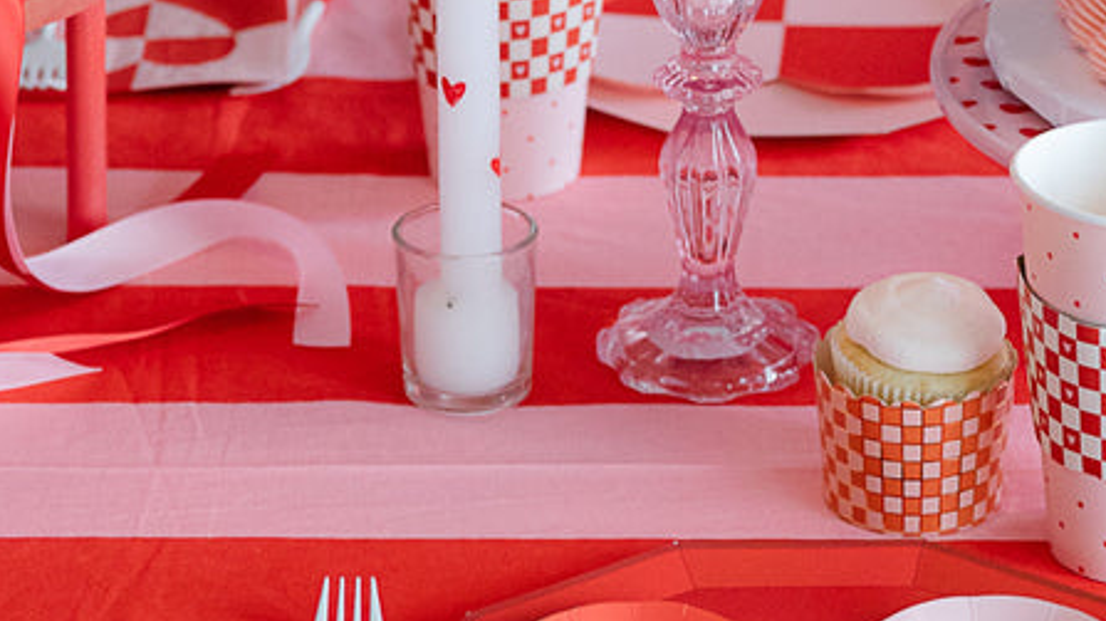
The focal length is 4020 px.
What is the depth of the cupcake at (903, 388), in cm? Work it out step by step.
Edge pixels: (914, 273), (914, 535)
Physical span ≈ 9.3 cm
Span in the image = 535 − 273 = 262 px
Distance from the camera = focal length × physical span / span in the image = 4020 × 9.3 / 262 = 142.7 cm
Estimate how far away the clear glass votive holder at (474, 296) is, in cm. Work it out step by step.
Edge pixels: (435, 205), (435, 410)
Physical span ≈ 7.8 cm
Span in the image = 410 − 205 = 205 px
Distance from the camera = focal length × physical span / span in the image = 4020 × 7.8 / 205 = 153.0 cm
